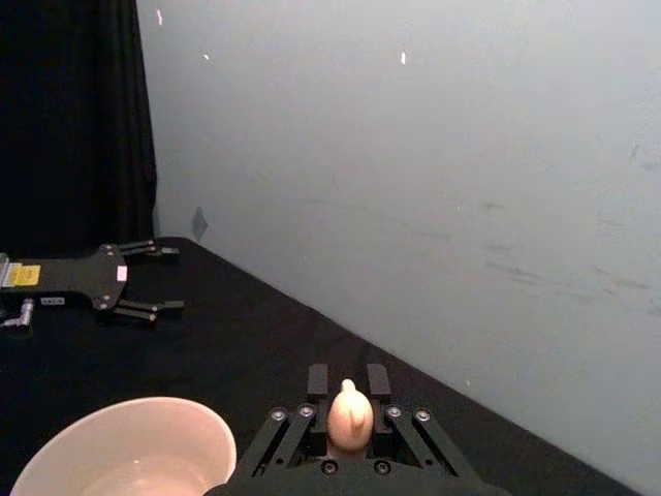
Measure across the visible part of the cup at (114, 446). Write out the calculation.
True span ~ 12.9 cm
Edges: (43, 446), (235, 446)
Apparent span = 235 - 43 = 192 px
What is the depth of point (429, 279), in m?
0.48
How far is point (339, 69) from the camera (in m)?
0.51
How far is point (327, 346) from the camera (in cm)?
53.3
